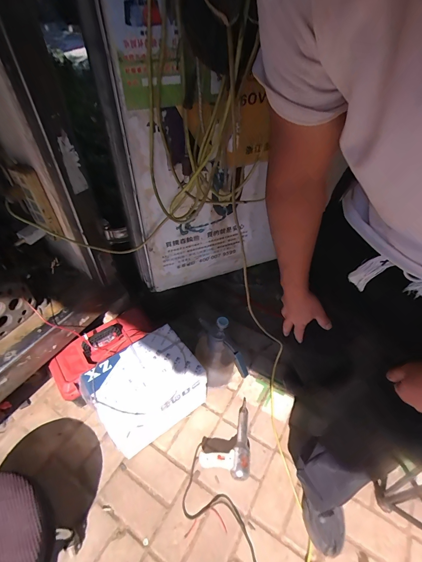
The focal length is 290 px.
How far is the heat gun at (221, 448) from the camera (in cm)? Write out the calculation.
Endpoints: (244, 398), (243, 480)
Actual size ≈ 27.1 cm
Size in pixels = √((244 − 243)² + (480 − 398)²) = 82 px
Distance = focal length × actual size / size in pixels = 290 × 27.1 / 82 = 95.8 cm
